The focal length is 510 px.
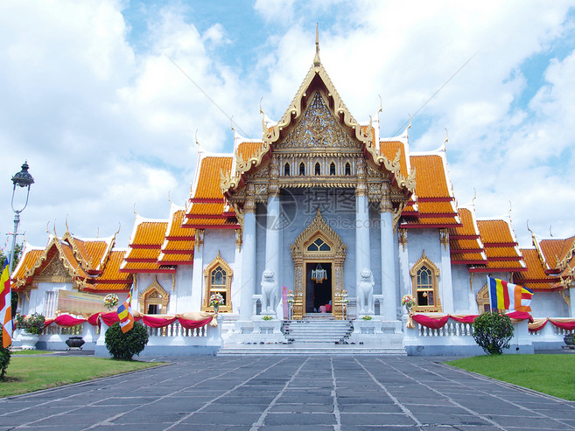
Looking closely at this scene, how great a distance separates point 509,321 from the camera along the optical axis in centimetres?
1369

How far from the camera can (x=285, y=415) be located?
5646 millimetres

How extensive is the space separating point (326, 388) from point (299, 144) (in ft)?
46.1

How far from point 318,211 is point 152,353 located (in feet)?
29.6

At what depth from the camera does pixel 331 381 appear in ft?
29.2

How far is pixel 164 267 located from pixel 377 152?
11386mm

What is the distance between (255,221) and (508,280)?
1278 centimetres

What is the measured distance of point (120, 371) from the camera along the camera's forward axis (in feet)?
36.7

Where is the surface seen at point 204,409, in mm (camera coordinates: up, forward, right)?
(-2294, 6136, -975)

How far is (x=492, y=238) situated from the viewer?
25209 millimetres

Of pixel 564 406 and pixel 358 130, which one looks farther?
pixel 358 130

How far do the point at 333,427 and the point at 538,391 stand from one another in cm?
445

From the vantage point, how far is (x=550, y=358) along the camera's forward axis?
492 inches

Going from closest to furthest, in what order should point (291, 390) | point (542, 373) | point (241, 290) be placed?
point (291, 390) < point (542, 373) < point (241, 290)

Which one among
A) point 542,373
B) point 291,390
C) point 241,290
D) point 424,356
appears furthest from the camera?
point 241,290

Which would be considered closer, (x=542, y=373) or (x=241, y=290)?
(x=542, y=373)

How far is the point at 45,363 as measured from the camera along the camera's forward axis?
12.4 meters

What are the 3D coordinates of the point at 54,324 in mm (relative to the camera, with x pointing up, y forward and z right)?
(-4494, 21738, -9548)

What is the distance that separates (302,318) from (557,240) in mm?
16024

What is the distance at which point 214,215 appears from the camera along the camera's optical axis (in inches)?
920

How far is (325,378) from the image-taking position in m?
9.49

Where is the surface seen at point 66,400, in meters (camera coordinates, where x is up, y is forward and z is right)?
(-2.58, 7.35, -3.07)
